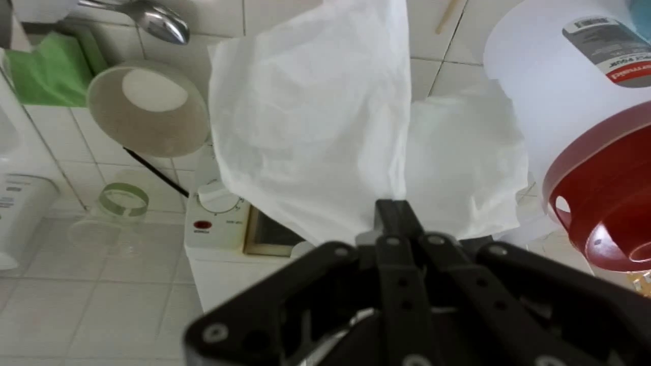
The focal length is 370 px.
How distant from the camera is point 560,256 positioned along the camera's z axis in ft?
2.344

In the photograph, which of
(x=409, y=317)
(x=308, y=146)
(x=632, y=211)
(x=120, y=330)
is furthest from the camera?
(x=120, y=330)

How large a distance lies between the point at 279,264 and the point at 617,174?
0.919 feet

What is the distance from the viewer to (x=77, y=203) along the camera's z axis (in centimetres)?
62.7

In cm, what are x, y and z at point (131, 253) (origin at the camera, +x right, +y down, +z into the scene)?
(-32.2, 11.6, 61.8)

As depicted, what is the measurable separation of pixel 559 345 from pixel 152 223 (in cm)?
68.9

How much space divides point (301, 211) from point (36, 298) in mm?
596

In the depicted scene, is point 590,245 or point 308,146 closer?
point 308,146

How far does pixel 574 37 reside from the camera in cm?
30.0

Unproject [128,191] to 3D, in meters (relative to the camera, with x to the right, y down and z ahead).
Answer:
(-0.285, 0.012, 0.537)

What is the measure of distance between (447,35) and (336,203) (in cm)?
31.0

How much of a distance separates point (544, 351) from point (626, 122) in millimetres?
242

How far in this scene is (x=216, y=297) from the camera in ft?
1.418

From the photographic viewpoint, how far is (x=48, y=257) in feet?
1.971

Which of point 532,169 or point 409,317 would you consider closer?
point 409,317

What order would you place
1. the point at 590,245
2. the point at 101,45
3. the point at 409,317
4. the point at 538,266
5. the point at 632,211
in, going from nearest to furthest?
1. the point at 409,317
2. the point at 538,266
3. the point at 632,211
4. the point at 590,245
5. the point at 101,45

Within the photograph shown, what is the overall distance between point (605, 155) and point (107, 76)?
0.445 m

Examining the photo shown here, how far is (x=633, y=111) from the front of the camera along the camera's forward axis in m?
0.246

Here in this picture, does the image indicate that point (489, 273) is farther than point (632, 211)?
No

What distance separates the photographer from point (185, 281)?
1.990 feet

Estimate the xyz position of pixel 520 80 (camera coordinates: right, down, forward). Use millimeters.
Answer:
(173, -93, 333)

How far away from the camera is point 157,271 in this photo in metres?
0.609

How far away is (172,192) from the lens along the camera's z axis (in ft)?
1.965
